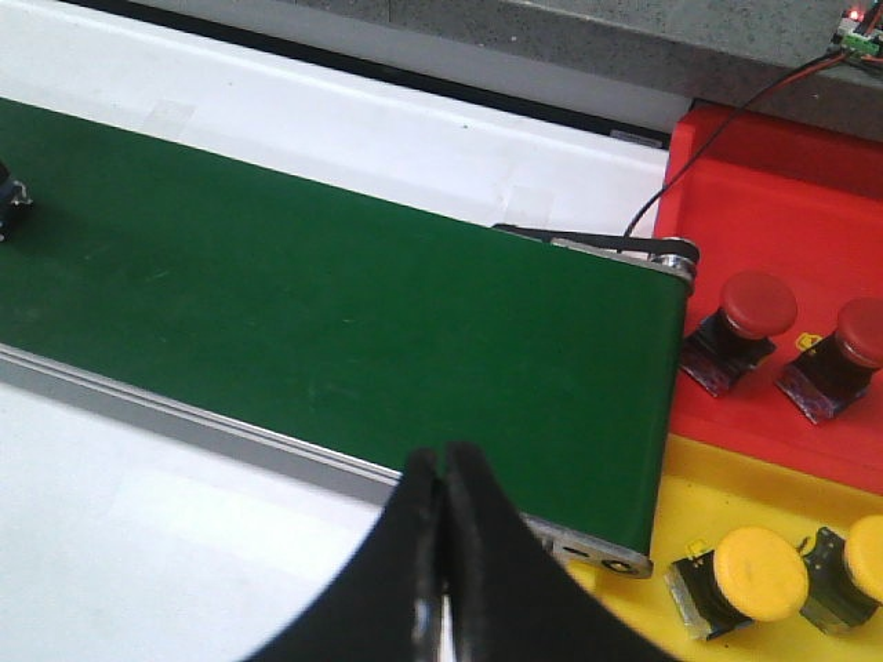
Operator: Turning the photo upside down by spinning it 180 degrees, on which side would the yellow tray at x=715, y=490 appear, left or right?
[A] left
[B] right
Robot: A
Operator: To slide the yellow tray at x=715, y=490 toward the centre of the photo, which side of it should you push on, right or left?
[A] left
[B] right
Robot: B
